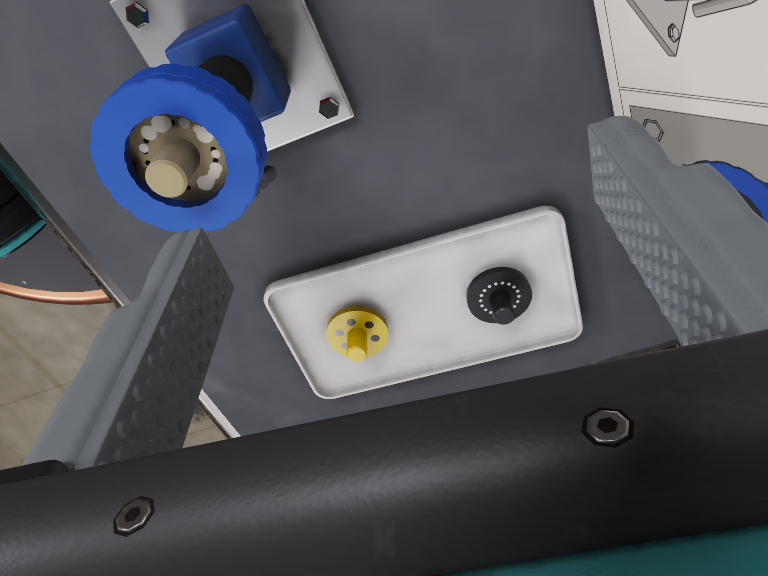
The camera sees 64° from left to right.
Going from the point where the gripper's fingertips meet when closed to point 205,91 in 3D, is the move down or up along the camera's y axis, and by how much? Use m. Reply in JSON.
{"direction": "up", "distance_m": 0.047}

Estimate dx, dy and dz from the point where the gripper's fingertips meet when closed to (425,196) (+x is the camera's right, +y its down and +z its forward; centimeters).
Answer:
(2.2, -3.7, 21.9)

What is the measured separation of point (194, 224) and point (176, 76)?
0.178 ft

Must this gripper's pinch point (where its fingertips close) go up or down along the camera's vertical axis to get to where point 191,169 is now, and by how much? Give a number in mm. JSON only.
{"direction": "up", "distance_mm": 22}

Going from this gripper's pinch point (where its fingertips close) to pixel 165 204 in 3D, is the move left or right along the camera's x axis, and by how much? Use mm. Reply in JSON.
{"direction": "left", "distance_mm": 84}

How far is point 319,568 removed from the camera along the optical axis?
5.5cm

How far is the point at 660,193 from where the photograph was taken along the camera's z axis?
4.28 inches

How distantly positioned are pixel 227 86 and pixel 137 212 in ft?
0.192

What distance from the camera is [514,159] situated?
0.357 meters

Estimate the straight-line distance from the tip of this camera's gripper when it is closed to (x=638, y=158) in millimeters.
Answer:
57

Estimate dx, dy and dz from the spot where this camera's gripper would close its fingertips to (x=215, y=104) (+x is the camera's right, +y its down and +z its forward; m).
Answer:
(-0.060, -0.043, 0.053)

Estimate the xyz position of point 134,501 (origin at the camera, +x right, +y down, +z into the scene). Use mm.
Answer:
(-28, 24, 67)

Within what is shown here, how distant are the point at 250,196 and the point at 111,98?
5.5cm

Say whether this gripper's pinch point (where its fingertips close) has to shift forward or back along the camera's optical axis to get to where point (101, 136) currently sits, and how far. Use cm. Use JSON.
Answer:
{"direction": "forward", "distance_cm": 5.9}

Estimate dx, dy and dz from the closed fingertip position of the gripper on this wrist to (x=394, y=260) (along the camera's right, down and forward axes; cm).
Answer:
(0.4, 0.1, 24.2)

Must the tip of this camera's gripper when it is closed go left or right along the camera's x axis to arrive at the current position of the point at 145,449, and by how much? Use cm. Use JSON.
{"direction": "left", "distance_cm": 4.5}

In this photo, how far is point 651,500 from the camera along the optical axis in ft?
0.168

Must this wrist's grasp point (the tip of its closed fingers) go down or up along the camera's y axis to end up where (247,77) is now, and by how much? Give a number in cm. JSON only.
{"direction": "up", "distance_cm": 7.8}

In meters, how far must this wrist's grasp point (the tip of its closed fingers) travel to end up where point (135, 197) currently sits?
0.121

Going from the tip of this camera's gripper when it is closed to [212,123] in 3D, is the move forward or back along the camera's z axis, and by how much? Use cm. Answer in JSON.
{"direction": "forward", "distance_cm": 5.7}
